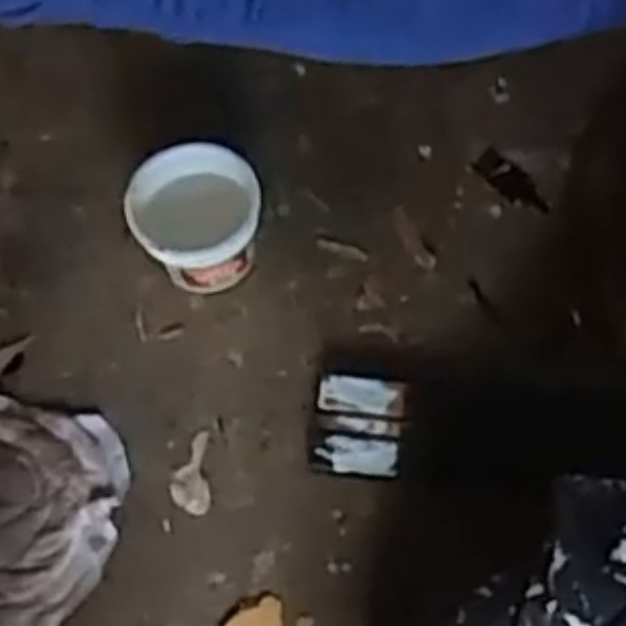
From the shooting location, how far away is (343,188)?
2.927 feet

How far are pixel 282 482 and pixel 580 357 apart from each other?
9.01 inches

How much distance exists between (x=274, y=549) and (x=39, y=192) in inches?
13.49

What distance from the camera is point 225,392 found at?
2.745 ft

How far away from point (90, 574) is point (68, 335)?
0.588ft

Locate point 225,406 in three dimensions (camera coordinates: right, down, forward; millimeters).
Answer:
(-63, 67, 832)

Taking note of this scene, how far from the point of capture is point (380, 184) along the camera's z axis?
2.933ft

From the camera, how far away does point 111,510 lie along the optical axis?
0.794 meters

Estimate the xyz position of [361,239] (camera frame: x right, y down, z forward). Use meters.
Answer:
(0.037, -0.056, 0.883)

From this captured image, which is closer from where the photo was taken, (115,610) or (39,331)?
(115,610)

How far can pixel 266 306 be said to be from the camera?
87.1 cm

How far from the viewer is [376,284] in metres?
0.865

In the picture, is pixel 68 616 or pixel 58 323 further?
pixel 58 323

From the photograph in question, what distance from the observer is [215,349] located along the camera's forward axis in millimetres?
852

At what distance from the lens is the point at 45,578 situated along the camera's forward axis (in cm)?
78.0

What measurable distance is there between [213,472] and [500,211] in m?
0.294

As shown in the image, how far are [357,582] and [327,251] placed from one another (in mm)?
253

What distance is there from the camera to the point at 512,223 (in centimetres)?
88.2

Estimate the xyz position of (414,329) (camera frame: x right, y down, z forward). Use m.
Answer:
(0.075, 0.012, 0.848)

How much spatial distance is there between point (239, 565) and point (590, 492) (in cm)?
30.3

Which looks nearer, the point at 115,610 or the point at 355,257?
the point at 115,610
